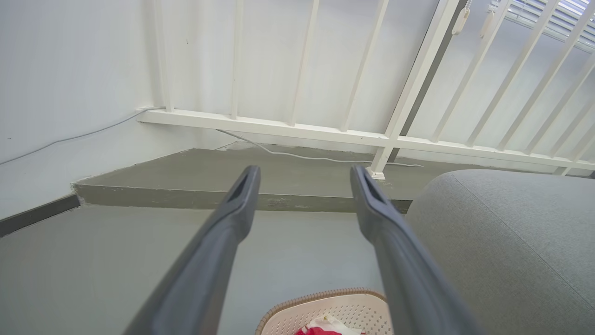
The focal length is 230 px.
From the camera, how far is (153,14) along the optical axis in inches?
21.36

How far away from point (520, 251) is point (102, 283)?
0.839m

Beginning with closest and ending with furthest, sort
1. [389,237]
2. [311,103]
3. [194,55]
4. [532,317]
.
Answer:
[389,237]
[532,317]
[194,55]
[311,103]

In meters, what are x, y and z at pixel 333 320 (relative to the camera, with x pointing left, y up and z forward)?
(-0.076, -0.328, 0.455)

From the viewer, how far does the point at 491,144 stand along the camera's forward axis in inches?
39.30

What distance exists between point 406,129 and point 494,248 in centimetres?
71.4

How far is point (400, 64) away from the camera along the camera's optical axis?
3.025 feet

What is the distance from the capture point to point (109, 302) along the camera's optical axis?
1.469 feet

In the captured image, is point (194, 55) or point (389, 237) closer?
point (389, 237)

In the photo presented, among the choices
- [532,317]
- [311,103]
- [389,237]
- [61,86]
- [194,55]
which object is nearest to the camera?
[389,237]

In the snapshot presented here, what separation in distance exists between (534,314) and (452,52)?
2.960 ft

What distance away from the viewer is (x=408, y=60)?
91.9cm

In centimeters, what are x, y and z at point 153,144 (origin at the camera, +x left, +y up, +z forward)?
(46.5, 5.2, 72.8)

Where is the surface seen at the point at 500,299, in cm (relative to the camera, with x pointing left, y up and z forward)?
(-37.1, -25.5, 38.9)

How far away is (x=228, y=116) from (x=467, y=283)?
29.22 inches

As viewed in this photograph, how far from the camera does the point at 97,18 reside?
0.476m

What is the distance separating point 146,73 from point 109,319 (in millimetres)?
588

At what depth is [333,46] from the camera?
857 mm

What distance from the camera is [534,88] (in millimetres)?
880

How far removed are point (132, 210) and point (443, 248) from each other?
2.741ft

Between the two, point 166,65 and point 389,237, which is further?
point 166,65

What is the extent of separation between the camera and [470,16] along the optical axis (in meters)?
0.804

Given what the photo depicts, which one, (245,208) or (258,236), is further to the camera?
(258,236)
